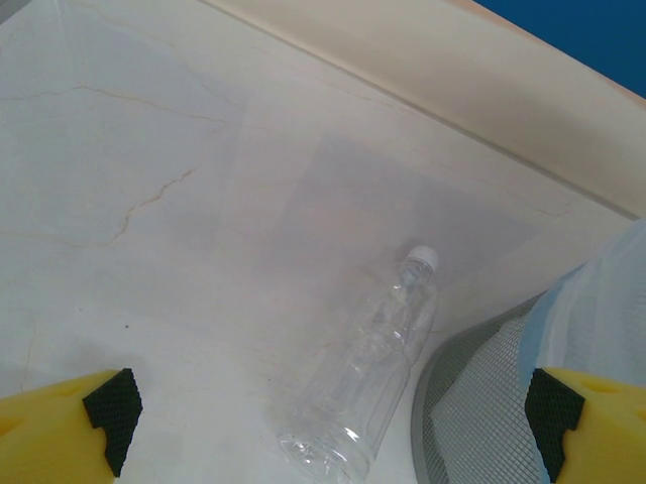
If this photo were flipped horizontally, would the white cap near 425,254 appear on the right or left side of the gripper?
left
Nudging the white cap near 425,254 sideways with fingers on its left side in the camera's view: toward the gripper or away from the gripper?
away from the gripper
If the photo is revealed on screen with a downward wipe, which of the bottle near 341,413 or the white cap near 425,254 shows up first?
the white cap
